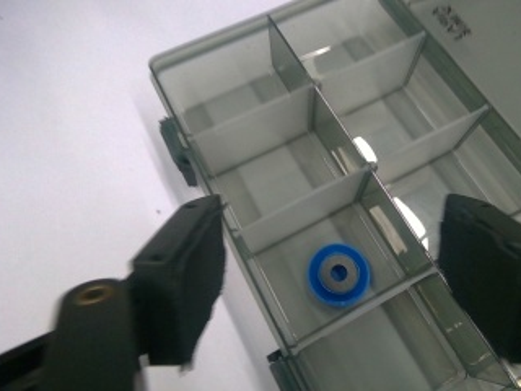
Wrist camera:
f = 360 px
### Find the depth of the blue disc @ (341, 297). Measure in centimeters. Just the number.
16.4

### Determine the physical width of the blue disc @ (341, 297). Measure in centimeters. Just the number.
2.8

